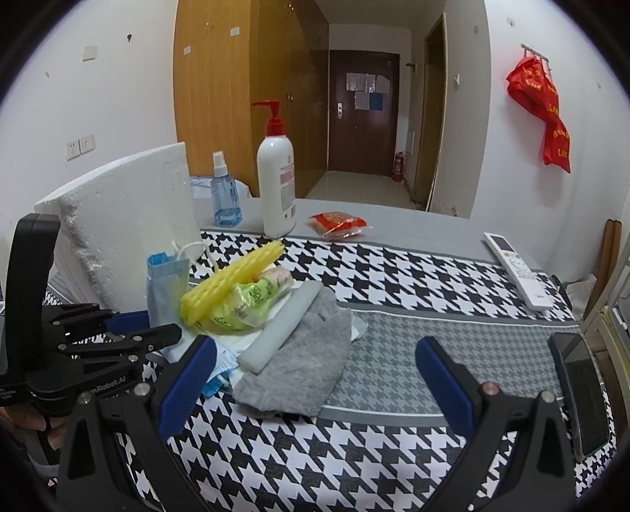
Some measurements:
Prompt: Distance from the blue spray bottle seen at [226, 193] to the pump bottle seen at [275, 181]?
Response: approximately 112 mm

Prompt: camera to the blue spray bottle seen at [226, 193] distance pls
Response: approximately 366 mm

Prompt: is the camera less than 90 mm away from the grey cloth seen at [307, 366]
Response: no

